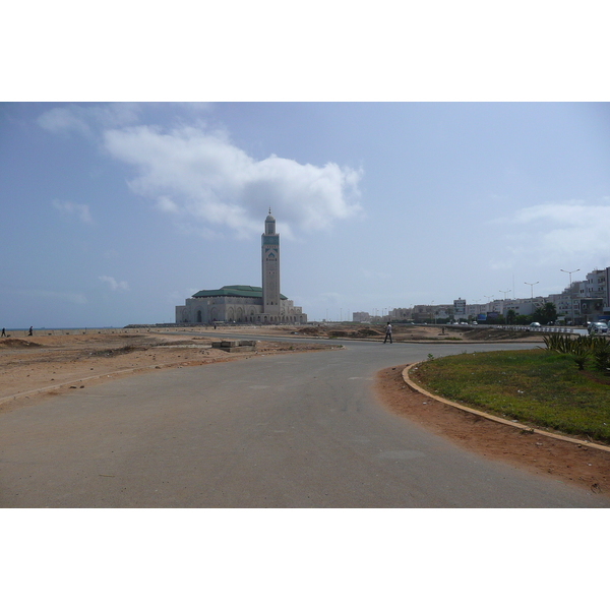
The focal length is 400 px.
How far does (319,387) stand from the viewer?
444 inches

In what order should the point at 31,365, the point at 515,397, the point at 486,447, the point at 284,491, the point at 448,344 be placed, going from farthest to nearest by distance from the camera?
the point at 448,344 → the point at 31,365 → the point at 515,397 → the point at 486,447 → the point at 284,491

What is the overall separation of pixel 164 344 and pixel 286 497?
2749cm

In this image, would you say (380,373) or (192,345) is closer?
(380,373)

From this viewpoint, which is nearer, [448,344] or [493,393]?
[493,393]

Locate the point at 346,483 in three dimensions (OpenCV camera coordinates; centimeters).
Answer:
(49, 212, 472)

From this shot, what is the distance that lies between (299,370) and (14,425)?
9136 mm

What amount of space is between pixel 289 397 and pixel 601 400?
6488 millimetres

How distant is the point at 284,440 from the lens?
254 inches

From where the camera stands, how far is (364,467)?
17.2 feet

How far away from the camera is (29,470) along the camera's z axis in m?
5.25

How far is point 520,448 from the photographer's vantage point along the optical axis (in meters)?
5.78

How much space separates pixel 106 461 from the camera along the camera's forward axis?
557cm

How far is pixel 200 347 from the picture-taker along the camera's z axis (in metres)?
26.4

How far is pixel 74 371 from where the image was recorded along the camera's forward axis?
15.2 meters

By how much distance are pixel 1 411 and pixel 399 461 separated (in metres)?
8.47

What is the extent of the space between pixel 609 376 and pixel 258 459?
821cm

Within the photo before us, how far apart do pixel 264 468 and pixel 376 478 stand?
1457mm

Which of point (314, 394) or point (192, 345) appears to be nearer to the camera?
point (314, 394)

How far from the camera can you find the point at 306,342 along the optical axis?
33.1 meters

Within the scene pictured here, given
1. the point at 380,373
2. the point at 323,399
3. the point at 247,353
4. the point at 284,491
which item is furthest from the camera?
the point at 247,353

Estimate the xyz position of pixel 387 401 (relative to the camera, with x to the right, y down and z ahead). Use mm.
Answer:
(1985, 2302, 9508)

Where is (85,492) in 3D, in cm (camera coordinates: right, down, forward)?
(-251, 215, 455)
